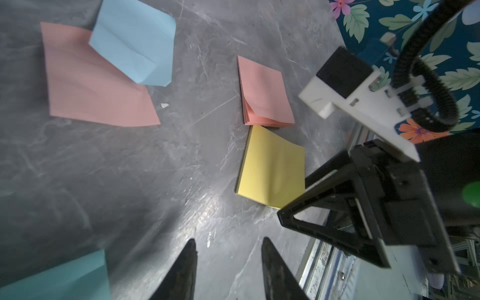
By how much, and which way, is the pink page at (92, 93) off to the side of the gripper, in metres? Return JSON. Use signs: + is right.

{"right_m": -0.092}

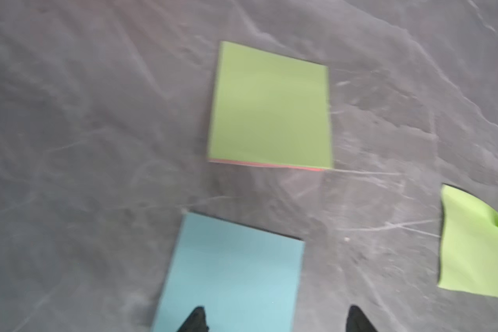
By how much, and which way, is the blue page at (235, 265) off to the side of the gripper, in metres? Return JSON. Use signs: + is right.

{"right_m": -0.027}

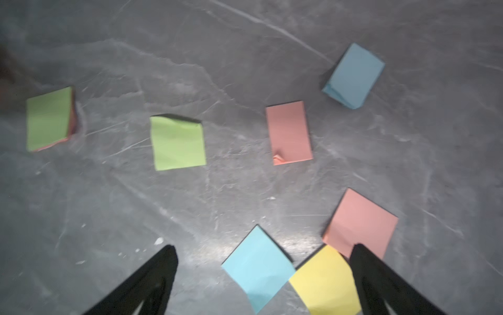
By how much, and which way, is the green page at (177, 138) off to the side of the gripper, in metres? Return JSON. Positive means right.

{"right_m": -0.122}

